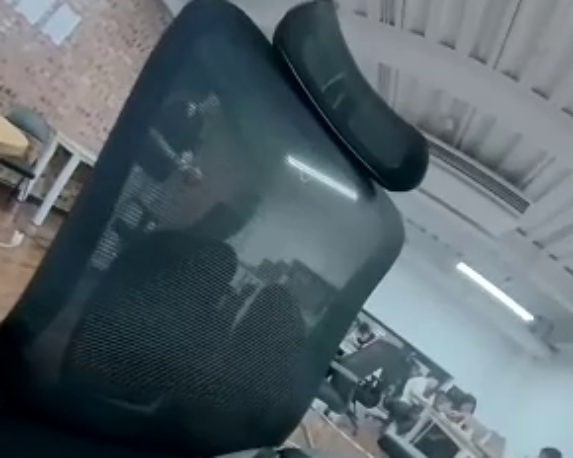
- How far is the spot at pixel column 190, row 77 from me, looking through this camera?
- 1.0ft.
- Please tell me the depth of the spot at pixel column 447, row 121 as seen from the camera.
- 8.1ft.
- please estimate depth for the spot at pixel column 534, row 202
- 7.8ft.
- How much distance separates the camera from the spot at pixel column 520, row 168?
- 7.4ft.
